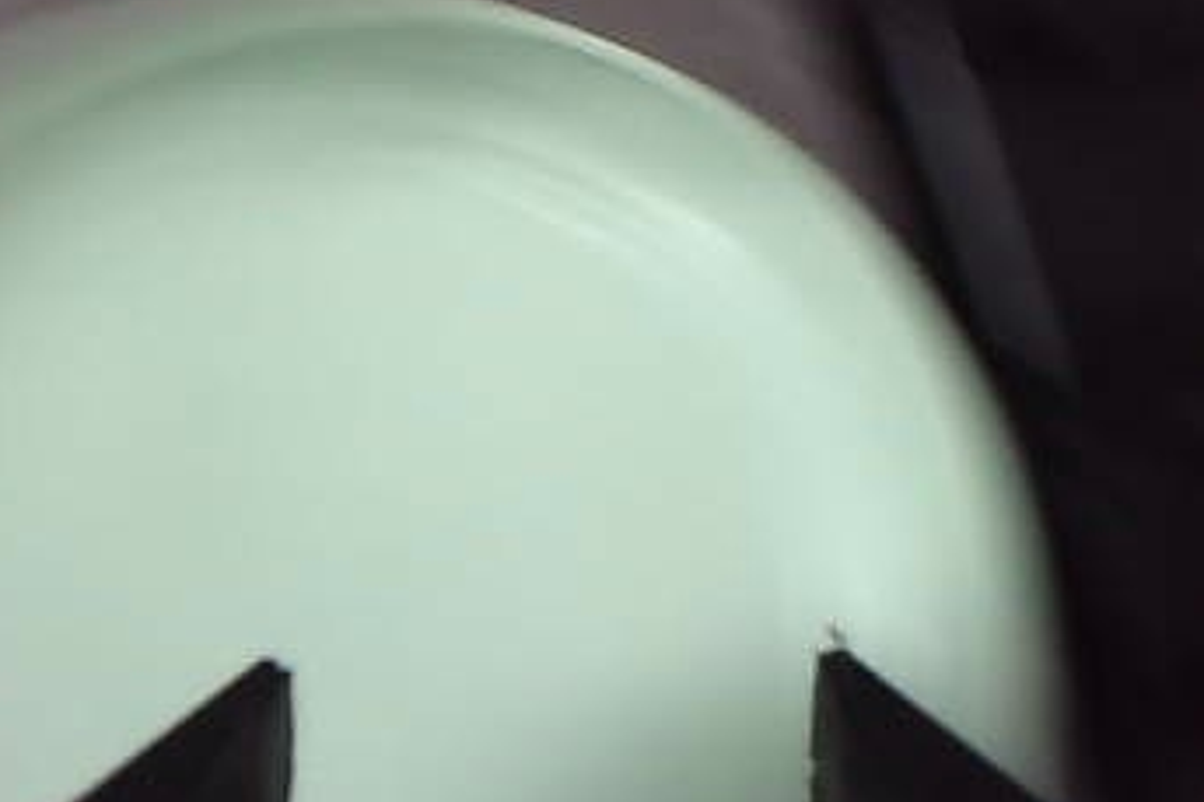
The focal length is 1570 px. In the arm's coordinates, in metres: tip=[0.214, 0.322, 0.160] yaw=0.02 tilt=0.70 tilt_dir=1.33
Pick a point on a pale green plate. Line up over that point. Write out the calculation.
Pale green plate: at (386, 337)
Where the gripper would land: (361, 766)
Gap right in the picture ≈ 0.000 m
Gap up in the picture ≈ 0.068 m
Picture right, in the arm's axes = (cos(yaw), sin(yaw)) = (cos(0.02), sin(0.02)) = (1.000, 0.020)
Picture up, in the arm's axes = (-sin(yaw), cos(yaw)) = (-0.020, 1.000)
Move = gap right * picture right + gap up * picture up = 0.000 * (1.000, 0.020) + 0.068 * (-0.020, 1.000) = (-0.001, 0.068) m
Target = tip + move = (0.214, 0.322) + (-0.001, 0.068) = (0.213, 0.390) m
Distance to move = sqrt((-0.001)^2 + 0.068^2) = 0.068 m
Lined up before moving (within 0.02 m)? 0.068 >= 0.02, so no
